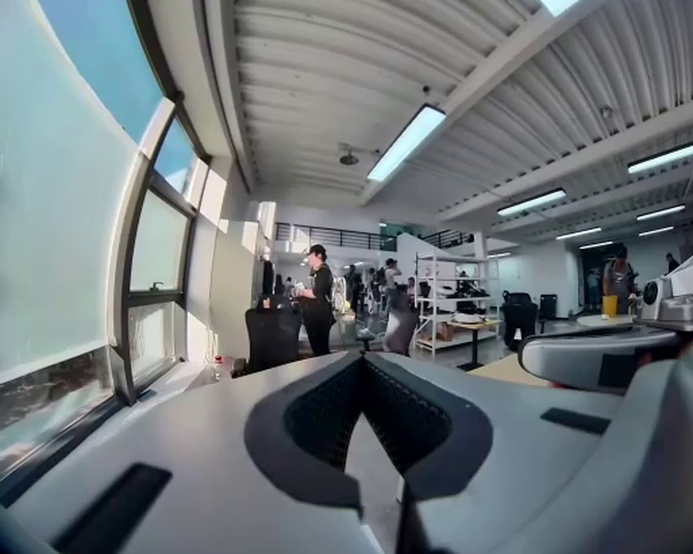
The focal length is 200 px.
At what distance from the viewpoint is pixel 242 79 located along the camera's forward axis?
110.3cm

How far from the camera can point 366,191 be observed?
2.933 m

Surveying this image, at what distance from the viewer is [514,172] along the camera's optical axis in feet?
6.889

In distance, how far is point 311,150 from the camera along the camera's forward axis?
2138 millimetres

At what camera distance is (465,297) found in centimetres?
372.1

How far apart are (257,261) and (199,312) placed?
2.535 ft

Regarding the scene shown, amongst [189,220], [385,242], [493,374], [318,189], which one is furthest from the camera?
[385,242]

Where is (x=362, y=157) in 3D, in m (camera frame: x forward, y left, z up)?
(2.238, -0.188, 1.466)

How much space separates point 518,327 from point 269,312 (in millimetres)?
3078

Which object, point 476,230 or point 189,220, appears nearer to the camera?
point 189,220

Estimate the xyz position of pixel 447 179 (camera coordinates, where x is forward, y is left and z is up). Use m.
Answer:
(2.568, -1.485, 1.421)

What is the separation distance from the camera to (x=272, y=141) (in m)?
1.952

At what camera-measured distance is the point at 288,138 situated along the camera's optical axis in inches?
75.30

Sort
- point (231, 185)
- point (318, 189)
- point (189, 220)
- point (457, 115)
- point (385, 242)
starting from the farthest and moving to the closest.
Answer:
point (385, 242), point (318, 189), point (231, 185), point (189, 220), point (457, 115)

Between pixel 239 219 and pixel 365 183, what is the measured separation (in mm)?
1914

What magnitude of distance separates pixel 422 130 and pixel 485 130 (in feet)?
2.977

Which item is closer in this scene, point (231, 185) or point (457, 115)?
point (457, 115)

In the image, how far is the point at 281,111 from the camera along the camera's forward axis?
1.509 metres

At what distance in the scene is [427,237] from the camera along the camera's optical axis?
494.1 cm

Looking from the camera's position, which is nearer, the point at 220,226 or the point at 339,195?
the point at 220,226

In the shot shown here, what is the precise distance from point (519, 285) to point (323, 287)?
16.958 feet

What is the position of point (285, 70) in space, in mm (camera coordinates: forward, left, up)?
(1067, 492, 1534)

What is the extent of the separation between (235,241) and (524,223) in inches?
202.33
